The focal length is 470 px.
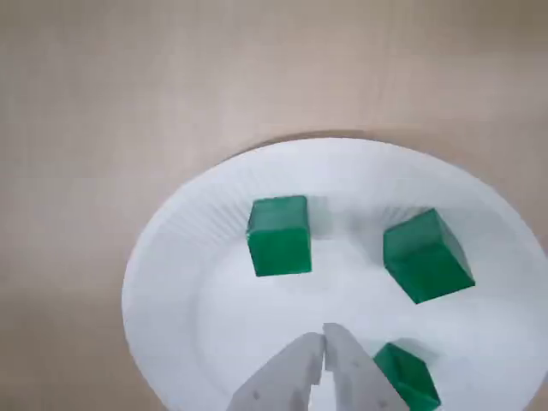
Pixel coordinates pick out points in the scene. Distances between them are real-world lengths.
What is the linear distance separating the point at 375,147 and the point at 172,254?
0.07m

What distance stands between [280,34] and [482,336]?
12.3 centimetres

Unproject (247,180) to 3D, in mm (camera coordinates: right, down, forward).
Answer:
(-18, -6, 135)

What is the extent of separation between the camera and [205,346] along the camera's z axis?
0.17m

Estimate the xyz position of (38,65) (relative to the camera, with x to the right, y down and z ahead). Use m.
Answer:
(-0.098, -0.050, 0.136)

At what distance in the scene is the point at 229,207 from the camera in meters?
0.14

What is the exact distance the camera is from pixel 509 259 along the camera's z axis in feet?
0.45

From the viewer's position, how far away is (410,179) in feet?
0.43

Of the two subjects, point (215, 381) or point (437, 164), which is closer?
point (437, 164)

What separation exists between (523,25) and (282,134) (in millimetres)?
82

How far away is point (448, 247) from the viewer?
0.389ft

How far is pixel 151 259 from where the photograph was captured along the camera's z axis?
0.15m

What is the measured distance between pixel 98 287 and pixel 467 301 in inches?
5.38

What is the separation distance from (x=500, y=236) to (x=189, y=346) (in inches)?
4.61

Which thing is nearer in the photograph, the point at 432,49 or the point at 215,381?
the point at 432,49

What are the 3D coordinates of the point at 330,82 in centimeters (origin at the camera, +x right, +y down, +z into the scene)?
(0.6, -3.4, 13.0)

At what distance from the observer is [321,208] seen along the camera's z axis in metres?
0.14

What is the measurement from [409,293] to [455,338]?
0.140ft

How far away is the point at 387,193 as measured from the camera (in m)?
0.14

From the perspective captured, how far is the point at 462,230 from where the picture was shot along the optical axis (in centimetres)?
13.6
